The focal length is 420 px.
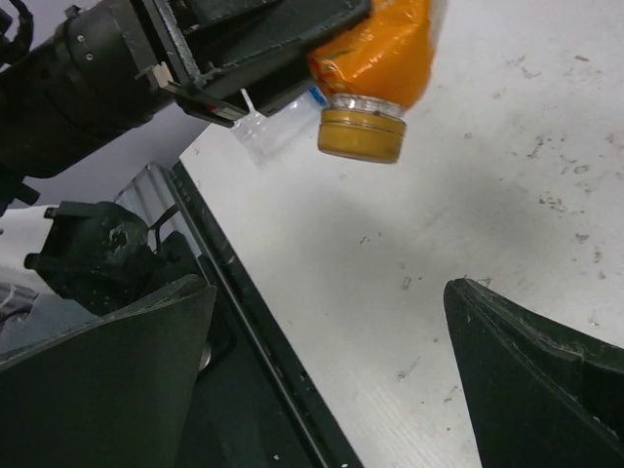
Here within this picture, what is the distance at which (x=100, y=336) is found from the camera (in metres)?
0.09

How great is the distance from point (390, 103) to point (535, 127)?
0.21 m

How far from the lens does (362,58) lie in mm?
175

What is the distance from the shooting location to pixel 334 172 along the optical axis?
0.44 metres

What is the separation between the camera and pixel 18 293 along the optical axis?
2.142 ft

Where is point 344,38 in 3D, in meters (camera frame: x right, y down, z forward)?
(0.014, -0.085, 0.182)

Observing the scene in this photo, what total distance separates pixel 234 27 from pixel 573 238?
9.80 inches

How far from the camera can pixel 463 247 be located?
31.9 cm

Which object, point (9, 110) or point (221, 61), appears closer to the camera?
point (221, 61)

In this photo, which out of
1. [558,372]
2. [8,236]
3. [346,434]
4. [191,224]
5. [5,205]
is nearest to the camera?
[558,372]

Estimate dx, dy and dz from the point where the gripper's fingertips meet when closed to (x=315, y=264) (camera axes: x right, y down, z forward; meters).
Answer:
(-0.002, 0.010, 0.245)

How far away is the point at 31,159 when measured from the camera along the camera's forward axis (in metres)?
0.23

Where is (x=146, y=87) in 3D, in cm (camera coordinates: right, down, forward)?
(-8.1, -7.3, 21.3)

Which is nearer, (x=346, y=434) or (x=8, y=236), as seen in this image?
(x=346, y=434)

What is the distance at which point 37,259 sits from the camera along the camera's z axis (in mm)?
351

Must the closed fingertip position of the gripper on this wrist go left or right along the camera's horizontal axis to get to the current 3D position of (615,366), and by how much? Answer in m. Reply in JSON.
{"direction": "right", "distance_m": 0.046}

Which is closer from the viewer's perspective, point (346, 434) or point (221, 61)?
point (221, 61)

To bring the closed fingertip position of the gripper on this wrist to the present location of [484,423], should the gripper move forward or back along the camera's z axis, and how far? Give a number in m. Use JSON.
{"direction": "back", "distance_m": 0.038}

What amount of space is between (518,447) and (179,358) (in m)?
0.09

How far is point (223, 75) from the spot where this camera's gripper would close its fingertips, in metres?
0.10

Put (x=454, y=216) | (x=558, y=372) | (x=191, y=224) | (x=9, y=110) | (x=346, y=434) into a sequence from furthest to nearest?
(x=191, y=224) > (x=454, y=216) > (x=346, y=434) > (x=9, y=110) > (x=558, y=372)

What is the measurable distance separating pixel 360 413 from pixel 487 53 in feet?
1.14

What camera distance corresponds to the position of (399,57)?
0.17 metres

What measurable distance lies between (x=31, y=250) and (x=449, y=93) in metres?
0.40

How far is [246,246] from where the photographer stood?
462 millimetres

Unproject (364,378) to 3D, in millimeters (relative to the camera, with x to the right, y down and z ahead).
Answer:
(40, 108, 315)

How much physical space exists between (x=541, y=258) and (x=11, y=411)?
0.980 feet
